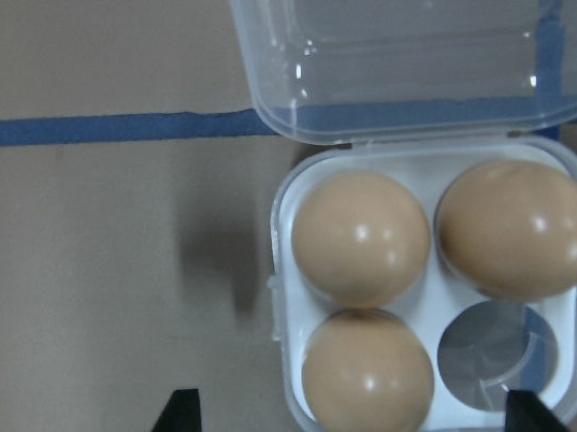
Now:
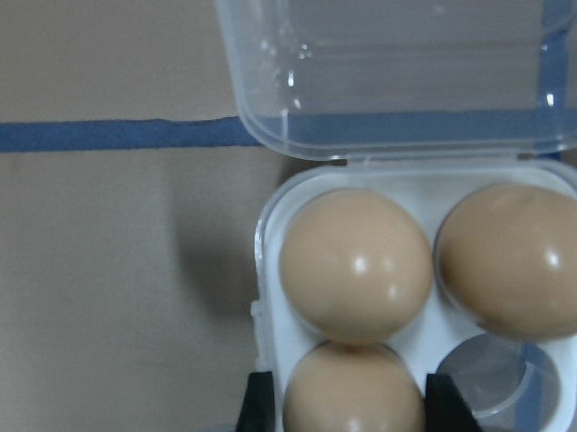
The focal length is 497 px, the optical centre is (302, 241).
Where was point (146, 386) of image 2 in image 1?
[176, 357]
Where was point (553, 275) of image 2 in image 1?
[539, 237]
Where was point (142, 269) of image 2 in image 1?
[172, 249]
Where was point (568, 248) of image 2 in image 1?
[553, 213]
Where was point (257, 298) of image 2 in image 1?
[273, 272]
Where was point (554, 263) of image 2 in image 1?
[540, 227]
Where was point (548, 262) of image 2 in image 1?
[535, 226]
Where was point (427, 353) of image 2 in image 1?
[430, 318]
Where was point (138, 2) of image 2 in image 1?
[167, 8]
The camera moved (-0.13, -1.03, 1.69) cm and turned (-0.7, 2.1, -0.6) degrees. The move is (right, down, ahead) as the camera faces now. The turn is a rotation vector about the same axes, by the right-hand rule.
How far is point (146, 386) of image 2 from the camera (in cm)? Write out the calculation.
Match in image 1: (176, 357)
Lens distortion: small
Without the rotation = (176, 357) rotated by (0.7, -2.1, 0.6) degrees = (156, 350)
Parallax in y = 350 - 386 = -36 px
Pixels from centre = 350 - 241 = 109 px
Depth = (focal length * move down - pixels from centre * move ahead) / parallax = (497 * (-1.03) - 109 * 1.69) / (-36) = (-511.91 - 184.21) / (-36) = -696.12 / (-36) = 19.3 cm
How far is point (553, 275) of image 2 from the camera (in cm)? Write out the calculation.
Match in image 1: (539, 237)
Lens distortion: small
Without the rotation = (539, 237) rotated by (0.7, -2.1, 0.6) degrees = (517, 233)
Parallax in y = 233 - 275 = -42 px
Pixels from centre = 233 - 241 = -8 px
Depth = (focal length * move down - pixels from centre * move ahead) / parallax = (497 * (-1.03) - (-8) * 1.69) / (-42) = (-511.91 - (-13.52)) / (-42) = -498.39 / (-42) = 11.9 cm
